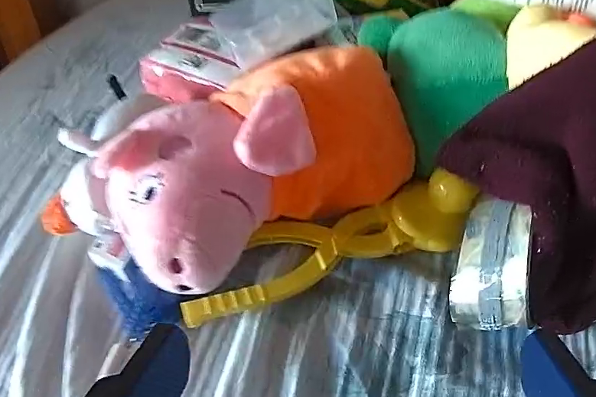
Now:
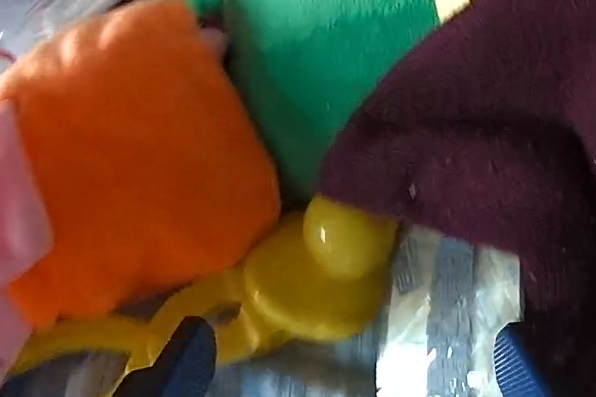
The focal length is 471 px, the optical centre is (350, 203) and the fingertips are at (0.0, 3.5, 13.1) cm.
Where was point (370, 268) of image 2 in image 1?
[461, 210]
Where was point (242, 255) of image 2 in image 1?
[389, 196]
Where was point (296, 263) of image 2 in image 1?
[422, 203]
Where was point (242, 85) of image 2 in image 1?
[402, 102]
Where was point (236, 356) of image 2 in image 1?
[378, 254]
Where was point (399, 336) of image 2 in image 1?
[465, 261]
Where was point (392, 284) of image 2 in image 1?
[465, 231]
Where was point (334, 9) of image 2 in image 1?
[458, 73]
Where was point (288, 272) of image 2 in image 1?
[417, 208]
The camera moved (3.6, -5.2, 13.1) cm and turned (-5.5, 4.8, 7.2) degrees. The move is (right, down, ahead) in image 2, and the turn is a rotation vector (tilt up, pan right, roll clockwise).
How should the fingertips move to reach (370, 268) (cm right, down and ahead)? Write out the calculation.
In image 1: (461, 210)
Lens distortion: small
With the camera's turn undone = (461, 210) rotated by (5.5, -4.8, -7.2) degrees = (418, 154)
Parallax in y = 154 - 268 = -114 px
Pixels from centre = 154 - 203 = -49 px
Depth = (focal length · move down - pixels from centre · move ahead) / parallax = (471 · (-5.2) - (-49) · 13.1) / (-114) = (-2449.2 - (-641.9)) / (-114) = -1807.3 / (-114) = 15.9 cm
Right of the camera = (x - centre x) · depth / focal length = (370 - 350) · 15.9 / 471 = 0.7 cm
Down from the camera = (y - centre y) · depth / focal length = (268 - 203) · 15.9 / 471 = 2.2 cm
Offset = (right, down, depth) - fingertips = (0.7, 2.2, 15.9) - (0.0, 3.5, 13.1) = (0.7, -1.3, 2.8) cm
Is that point where the fingertips would close? no
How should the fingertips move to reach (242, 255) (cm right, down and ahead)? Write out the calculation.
In image 1: (389, 196)
Lens distortion: small
With the camera's turn undone = (389, 196) rotated by (5.5, -4.8, -7.2) degrees = (346, 148)
Parallax in y = 148 - 255 = -107 px
Pixels from centre = 148 - 203 = -55 px
Depth = (focal length · move down - pixels from centre · move ahead) / parallax = (471 · (-5.2) - (-55) · 13.1) / (-107) = (-2449.2 - (-720.5)) / (-107) = -1728.7 / (-107) = 16.2 cm
Right of the camera = (x - centre x) · depth / focal length = (242 - 350) · 16.2 / 471 = -3.7 cm
Down from the camera = (y - centre y) · depth / focal length = (255 - 203) · 16.2 / 471 = 1.8 cm
Offset = (right, down, depth) - fingertips = (-3.7, 1.8, 16.2) - (0.0, 3.5, 13.1) = (-3.7, -1.7, 3.1) cm
Is that point where the fingertips would close? no
